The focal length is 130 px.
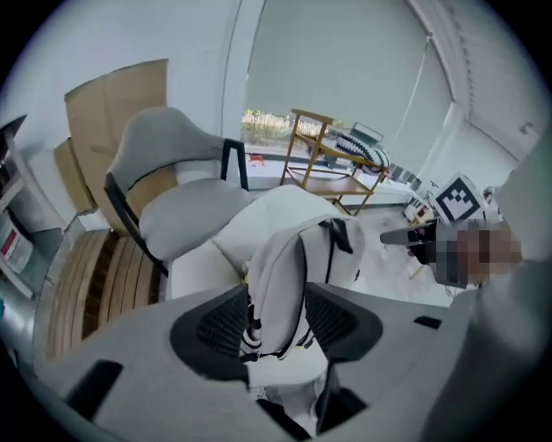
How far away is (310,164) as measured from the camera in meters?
0.567

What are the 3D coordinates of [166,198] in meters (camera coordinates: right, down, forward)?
(-0.446, -0.092, 0.442)

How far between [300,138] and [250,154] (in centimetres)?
48.4

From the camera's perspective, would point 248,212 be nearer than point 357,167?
Yes

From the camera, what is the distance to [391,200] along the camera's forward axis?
1706 millimetres

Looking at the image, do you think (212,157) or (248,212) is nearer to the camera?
(248,212)

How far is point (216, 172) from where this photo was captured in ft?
2.289

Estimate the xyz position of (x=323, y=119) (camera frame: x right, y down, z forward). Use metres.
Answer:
(0.192, -0.410, 0.437)

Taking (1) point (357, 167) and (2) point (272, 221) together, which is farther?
(1) point (357, 167)

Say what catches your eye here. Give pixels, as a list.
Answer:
- backpack (280, 278)

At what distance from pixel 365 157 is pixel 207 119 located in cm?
83.8

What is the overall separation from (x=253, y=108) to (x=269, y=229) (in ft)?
2.520

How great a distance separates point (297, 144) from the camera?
3.290 feet

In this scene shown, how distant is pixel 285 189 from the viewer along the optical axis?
1.869 feet

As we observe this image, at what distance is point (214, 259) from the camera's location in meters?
0.362

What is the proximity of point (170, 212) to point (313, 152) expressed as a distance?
62.2 centimetres

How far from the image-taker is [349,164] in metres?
1.164

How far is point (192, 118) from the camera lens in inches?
18.55
